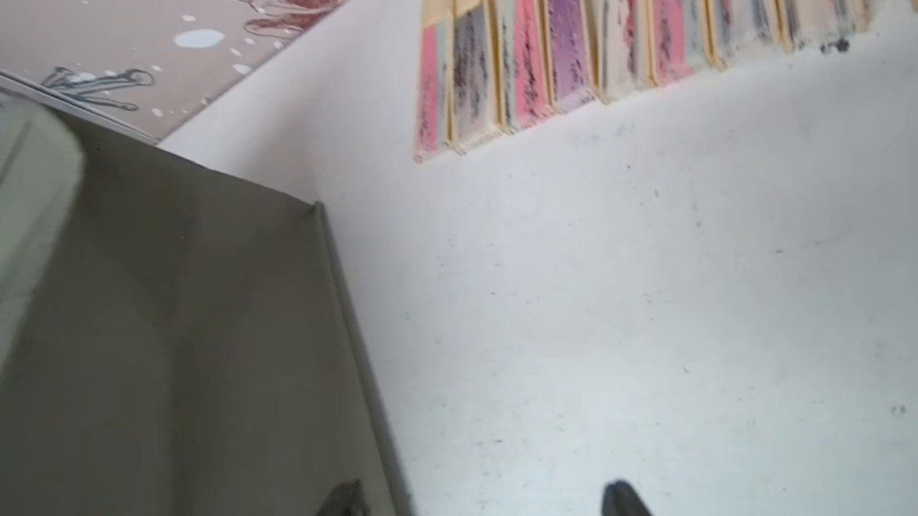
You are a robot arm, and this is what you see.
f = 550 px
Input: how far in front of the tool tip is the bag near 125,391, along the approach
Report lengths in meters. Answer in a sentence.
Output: It's 0.138 m.
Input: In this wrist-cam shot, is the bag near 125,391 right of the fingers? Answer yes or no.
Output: no
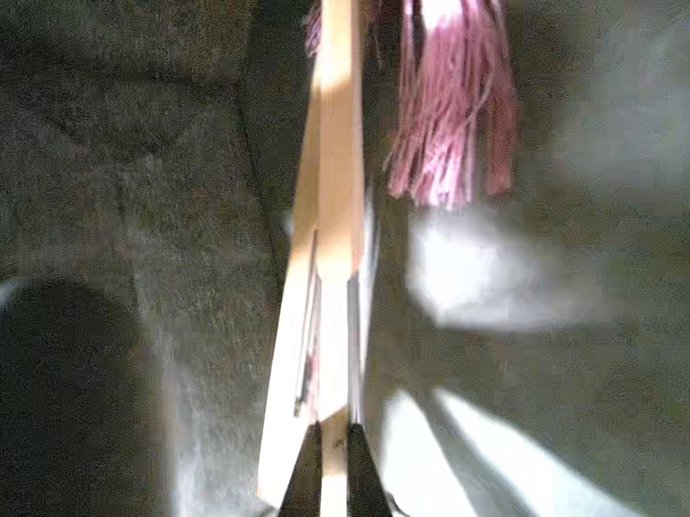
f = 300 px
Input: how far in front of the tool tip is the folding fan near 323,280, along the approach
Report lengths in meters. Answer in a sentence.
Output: It's 0.006 m.
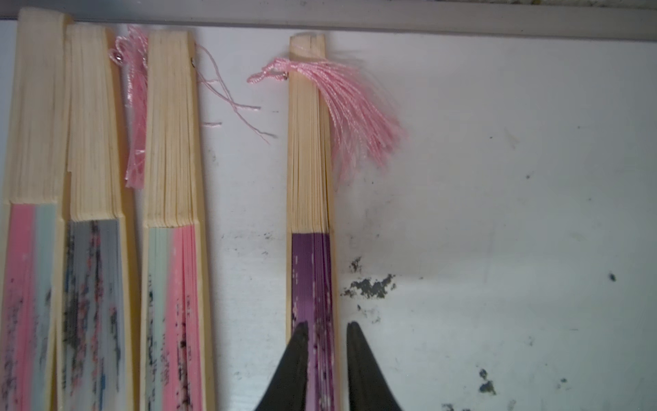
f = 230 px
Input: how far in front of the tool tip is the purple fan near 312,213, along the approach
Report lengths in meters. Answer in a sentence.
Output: It's 0.044 m.
